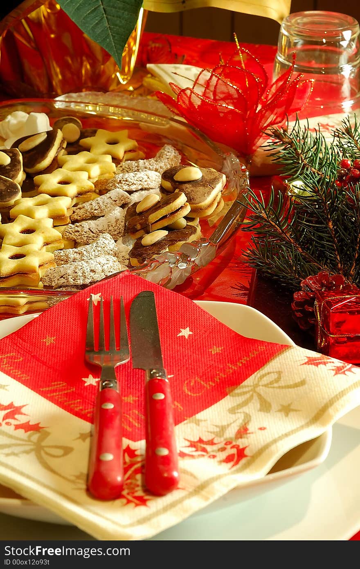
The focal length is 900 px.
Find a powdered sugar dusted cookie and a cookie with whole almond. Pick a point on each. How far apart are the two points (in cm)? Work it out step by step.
Powdered sugar dusted cookie: at (82, 272), depth ≈ 80.7 cm
Cookie with whole almond: at (161, 243), depth ≈ 85.3 cm
Gap across the image ≈ 7.6 cm
Depth gap = 85.3 − 80.7 = 4.6 cm
Straight-line distance = √(gap across the image² + depth gap²) = √(7.6² + 4.6²) = 8.9 cm
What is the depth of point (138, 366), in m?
0.64
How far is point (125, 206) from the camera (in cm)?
93.7
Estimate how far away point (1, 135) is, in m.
1.06
